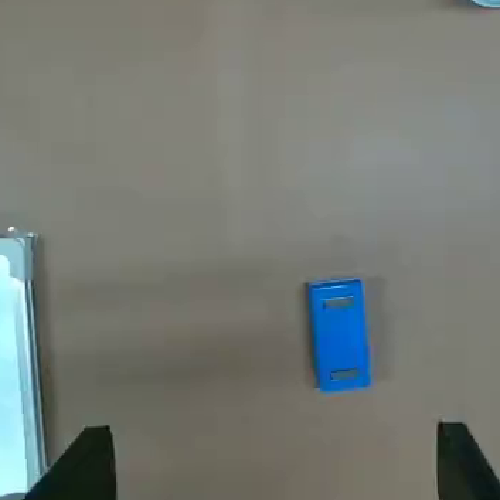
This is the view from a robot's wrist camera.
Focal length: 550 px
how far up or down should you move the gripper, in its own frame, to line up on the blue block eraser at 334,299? Down 5.3 cm
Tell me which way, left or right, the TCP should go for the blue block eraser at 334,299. Right
